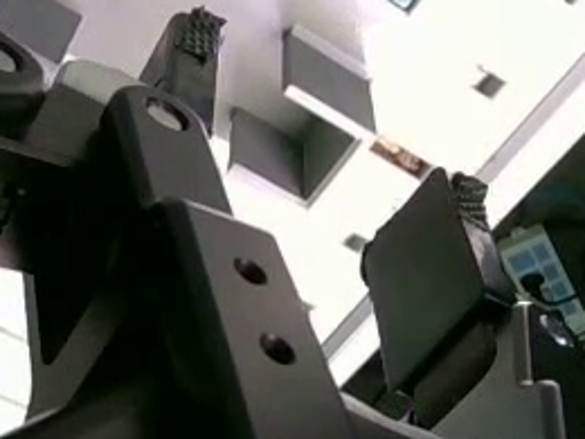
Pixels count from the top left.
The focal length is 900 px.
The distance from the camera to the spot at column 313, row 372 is 8.6 cm.
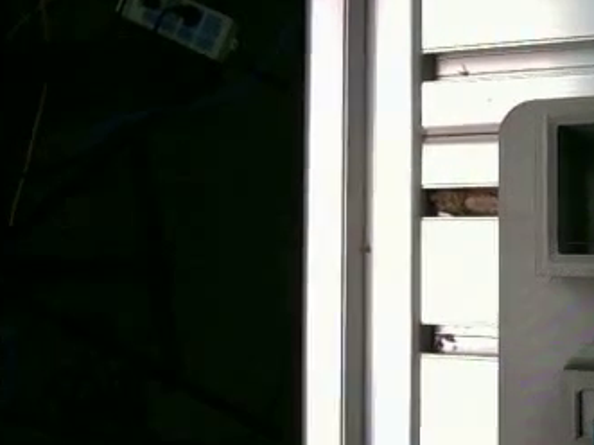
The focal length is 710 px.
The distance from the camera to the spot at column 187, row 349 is 134.1 cm.
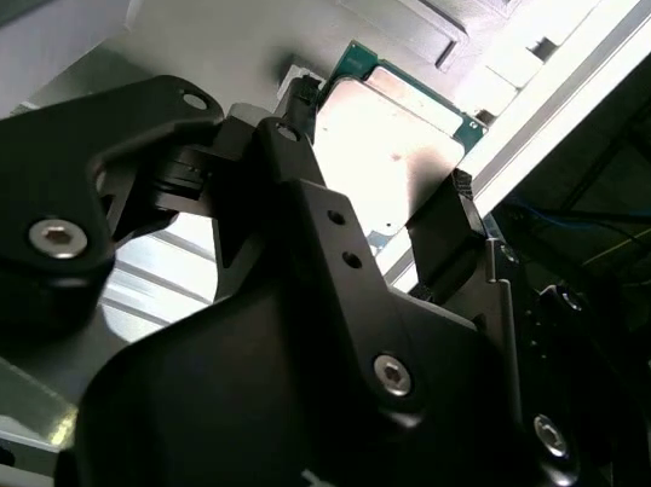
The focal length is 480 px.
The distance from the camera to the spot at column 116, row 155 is 8.4 cm.
